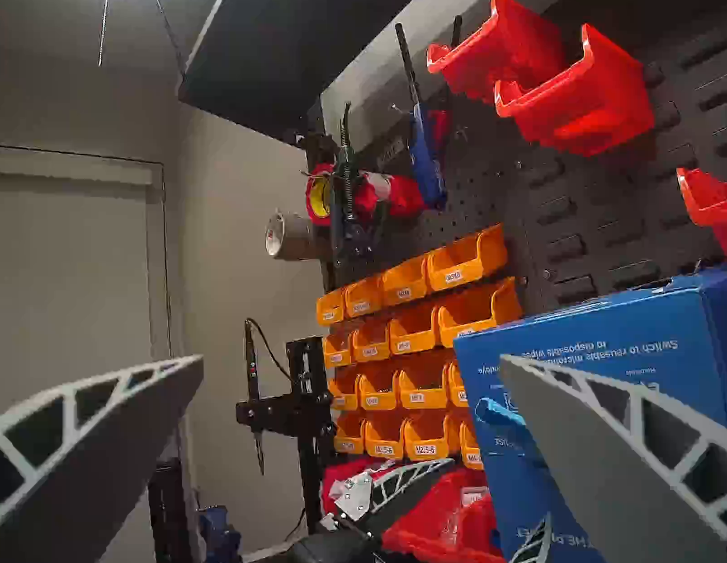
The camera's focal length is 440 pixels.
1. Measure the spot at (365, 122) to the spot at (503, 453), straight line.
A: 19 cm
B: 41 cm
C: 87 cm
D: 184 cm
C
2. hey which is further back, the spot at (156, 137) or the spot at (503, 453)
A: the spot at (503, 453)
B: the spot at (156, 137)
B
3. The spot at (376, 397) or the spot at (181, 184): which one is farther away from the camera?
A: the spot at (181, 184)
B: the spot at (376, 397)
A
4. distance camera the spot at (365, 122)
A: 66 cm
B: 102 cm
B
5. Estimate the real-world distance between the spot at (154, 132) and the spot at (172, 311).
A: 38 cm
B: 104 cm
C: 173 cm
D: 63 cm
B
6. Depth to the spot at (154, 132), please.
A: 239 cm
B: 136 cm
A
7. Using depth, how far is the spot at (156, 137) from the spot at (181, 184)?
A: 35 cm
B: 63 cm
A
